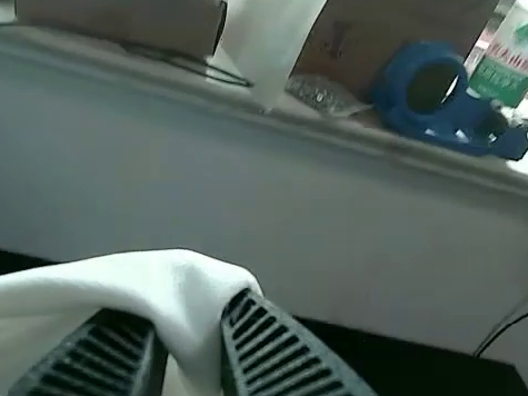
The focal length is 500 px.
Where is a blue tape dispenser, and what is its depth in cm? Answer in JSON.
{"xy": [464, 121], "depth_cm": 53.1}
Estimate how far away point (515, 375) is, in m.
0.676
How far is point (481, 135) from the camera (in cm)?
53.2
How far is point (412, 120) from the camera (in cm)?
50.8
